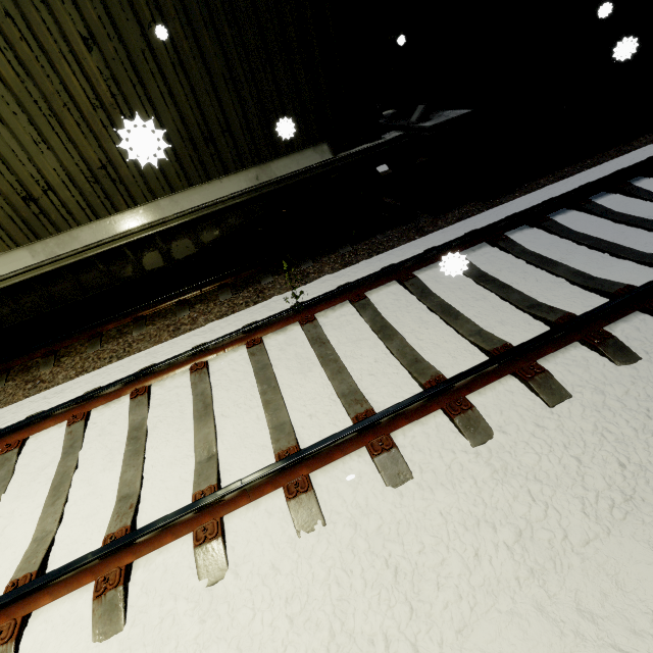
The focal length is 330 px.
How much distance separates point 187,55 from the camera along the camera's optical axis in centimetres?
418

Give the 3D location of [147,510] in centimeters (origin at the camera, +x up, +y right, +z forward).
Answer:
(-163, -159, 289)

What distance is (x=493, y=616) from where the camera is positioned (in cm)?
196

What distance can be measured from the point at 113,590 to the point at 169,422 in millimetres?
1544

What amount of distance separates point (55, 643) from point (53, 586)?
1.16 ft

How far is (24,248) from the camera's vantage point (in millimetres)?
4598

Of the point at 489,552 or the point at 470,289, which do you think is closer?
the point at 489,552

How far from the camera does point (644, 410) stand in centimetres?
257

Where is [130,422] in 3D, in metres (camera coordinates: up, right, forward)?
(-1.12, -2.28, 3.79)

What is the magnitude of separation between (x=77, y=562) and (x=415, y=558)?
2478 mm

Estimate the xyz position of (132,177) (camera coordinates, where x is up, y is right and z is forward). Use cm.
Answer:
(212, -276, 464)

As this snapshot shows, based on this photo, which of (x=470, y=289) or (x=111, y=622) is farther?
(x=470, y=289)

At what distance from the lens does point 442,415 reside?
290 centimetres

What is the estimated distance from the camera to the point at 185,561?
97.6 inches

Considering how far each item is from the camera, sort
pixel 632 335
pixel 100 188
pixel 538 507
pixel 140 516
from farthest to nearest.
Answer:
pixel 100 188 → pixel 632 335 → pixel 140 516 → pixel 538 507

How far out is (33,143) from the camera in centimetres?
412

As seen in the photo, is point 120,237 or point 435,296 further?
point 120,237

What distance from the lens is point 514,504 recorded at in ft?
7.60

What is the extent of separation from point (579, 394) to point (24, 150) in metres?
6.71

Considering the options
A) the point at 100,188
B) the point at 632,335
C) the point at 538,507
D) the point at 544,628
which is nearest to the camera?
the point at 544,628

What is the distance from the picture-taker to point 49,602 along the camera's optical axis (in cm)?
243

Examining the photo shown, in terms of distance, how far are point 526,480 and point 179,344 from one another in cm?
464

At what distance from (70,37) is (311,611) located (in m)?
6.16
